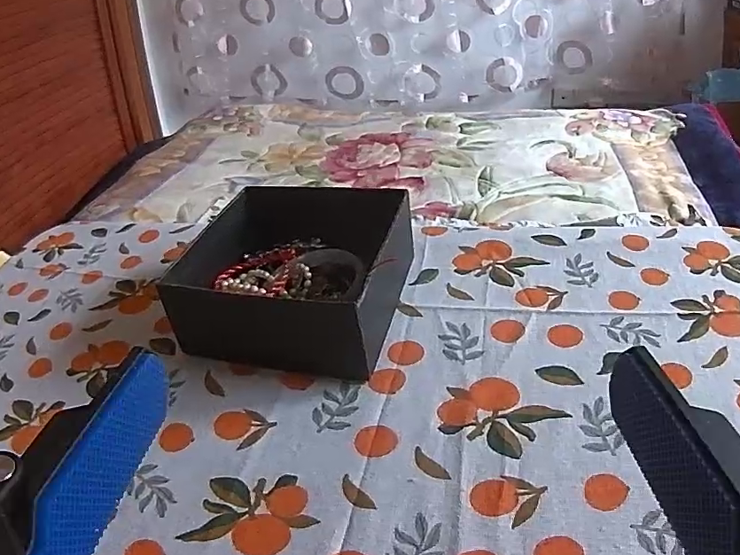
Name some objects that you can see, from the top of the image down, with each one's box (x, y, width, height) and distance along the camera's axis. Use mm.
floral blanket: [81, 105, 631, 120]; 1136 mm
black box: [157, 185, 256, 195]; 277 mm
beaded jewelry: [212, 239, 111, 59]; 352 mm

